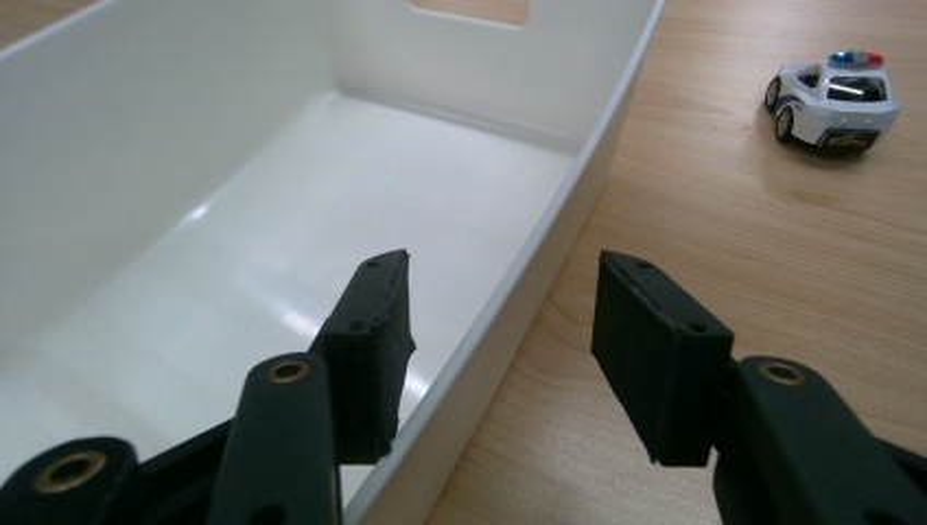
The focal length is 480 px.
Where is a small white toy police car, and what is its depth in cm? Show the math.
Location: (829, 101)
Endpoints: (819, 62), (844, 150)
Apparent size = √((844 − 819)² + (150 − 62)²) = 91 px
Real size ≈ 4.3 cm
Depth = focal length × real size / apparent size = 480 × 4.3 / 91 = 22.7 cm
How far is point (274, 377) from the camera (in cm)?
6.9
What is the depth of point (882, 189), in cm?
21.7
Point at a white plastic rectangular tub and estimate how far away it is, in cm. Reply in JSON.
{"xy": [250, 143], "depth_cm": 25.3}
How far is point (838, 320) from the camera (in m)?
0.180
